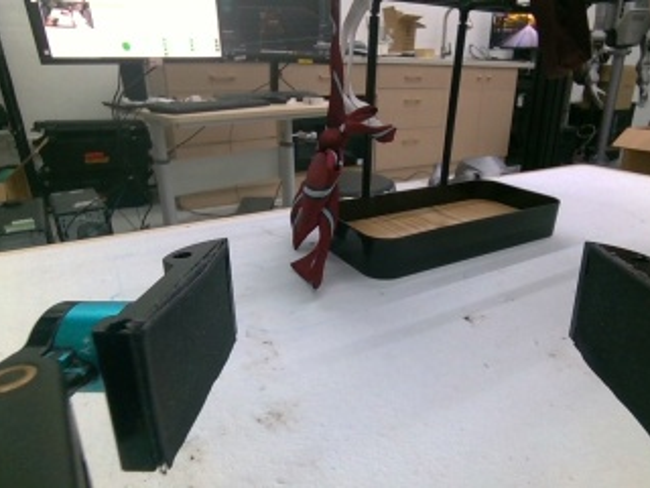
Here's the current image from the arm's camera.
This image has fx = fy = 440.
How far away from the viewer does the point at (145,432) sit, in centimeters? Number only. 6.6
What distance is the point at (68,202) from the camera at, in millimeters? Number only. 1609
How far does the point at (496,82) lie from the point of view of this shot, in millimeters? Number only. 3390
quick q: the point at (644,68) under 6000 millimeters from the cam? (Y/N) Y
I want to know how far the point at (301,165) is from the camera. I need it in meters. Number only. 2.850
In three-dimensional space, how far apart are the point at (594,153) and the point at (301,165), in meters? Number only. 2.496
